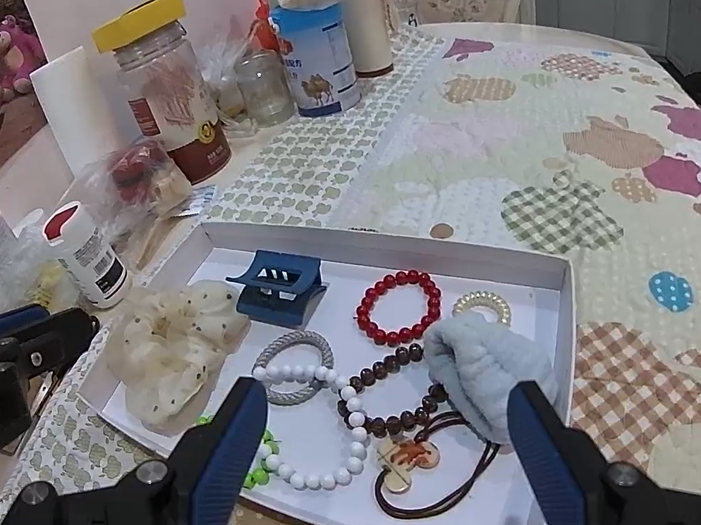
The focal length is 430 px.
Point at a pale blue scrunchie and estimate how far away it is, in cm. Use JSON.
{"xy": [488, 363], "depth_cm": 23.6}
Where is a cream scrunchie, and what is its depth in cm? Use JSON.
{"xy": [178, 356], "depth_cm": 28.9}
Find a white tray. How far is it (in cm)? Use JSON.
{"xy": [389, 239], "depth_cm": 33.8}
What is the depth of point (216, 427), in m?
0.09
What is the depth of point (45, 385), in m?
0.32
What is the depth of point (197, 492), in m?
0.07
